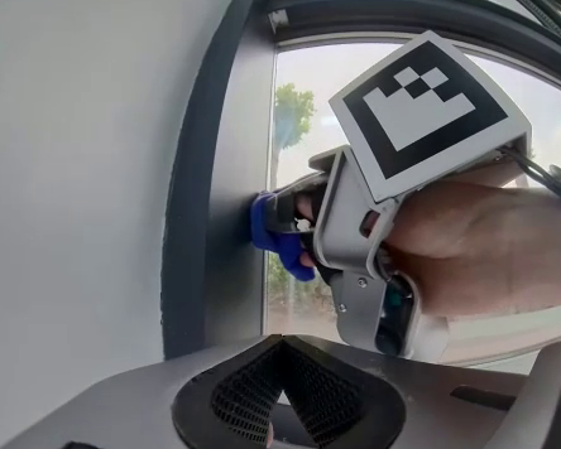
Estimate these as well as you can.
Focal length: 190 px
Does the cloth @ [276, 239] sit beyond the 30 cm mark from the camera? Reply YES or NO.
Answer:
NO
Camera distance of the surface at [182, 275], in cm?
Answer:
13.6 cm
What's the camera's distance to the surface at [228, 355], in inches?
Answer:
2.4 in
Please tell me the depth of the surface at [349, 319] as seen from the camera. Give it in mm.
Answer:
121 mm
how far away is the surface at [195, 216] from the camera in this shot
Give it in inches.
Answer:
5.6 in
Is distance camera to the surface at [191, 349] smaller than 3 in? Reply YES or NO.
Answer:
NO
